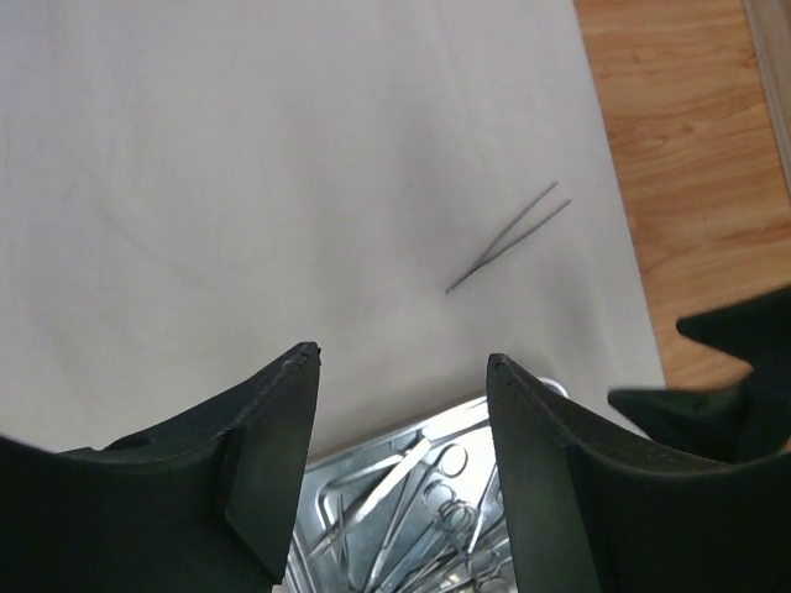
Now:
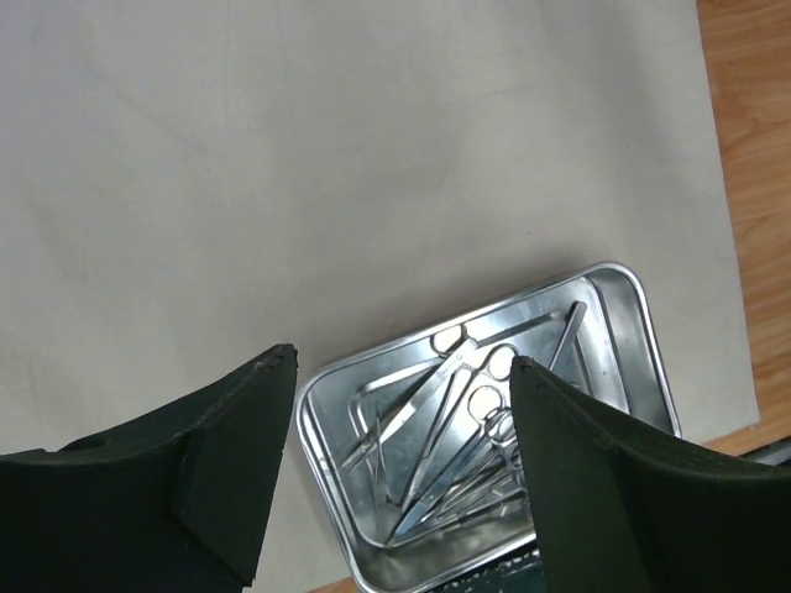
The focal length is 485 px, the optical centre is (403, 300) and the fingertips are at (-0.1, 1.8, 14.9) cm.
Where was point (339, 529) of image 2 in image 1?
out of view
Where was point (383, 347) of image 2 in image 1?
[349, 447]
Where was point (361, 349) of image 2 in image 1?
[329, 449]
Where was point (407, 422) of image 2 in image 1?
[369, 515]
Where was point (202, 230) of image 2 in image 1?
[193, 349]
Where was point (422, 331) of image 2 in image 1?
[383, 433]
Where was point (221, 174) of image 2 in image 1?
[213, 303]
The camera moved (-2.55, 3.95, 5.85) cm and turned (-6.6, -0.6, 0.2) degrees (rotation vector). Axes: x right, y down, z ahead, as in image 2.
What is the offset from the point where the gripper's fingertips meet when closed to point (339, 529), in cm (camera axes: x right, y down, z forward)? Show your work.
Match in image 1: out of view, so can't triangulate
Depth ≈ 30.9 cm
Right of the camera = (x - centre x) · depth / focal length = (339 - 403) · 30.9 / 485 = -4.1 cm
Down from the camera = (y - centre y) · depth / focal length = (529 - 300) · 30.9 / 485 = 14.6 cm
From the fingertips = (right, down, depth) - fingertips = (-4.1, 14.6, 30.9) - (-0.1, 1.8, 14.9) = (-4.0, 12.8, 16.0) cm
Would the fingertips close on that exact spot? no
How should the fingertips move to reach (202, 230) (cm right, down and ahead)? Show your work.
Match in image 1: (193, 349)
Lens distortion: small
Without the rotation = (193, 349) rotated by (6.6, 0.6, -0.2) degrees = (200, 294)
Parallax in y = 294 - 230 = 64 px
Pixels from centre = 294 - 300 = -6 px
Depth = (focal length · move down - pixels from centre · move ahead) / parallax = (485 · 3.95 - (-6) · 5.85) / 64 = (1915.75 - (-35.1)) / 64 = 1950.85 / 64 = 30.5 cm
Right of the camera = (x - centre x) · depth / focal length = (202 - 403) · 30.5 / 485 = -12.6 cm
Down from the camera = (y - centre y) · depth / focal length = (230 - 300) · 30.5 / 485 = -4.4 cm
From the fingertips = (right, down, depth) - fingertips = (-12.6, -4.4, 30.5) - (-0.1, 1.8, 14.9) = (-12.5, -6.2, 15.6) cm
Would the fingertips close on that exact spot? no
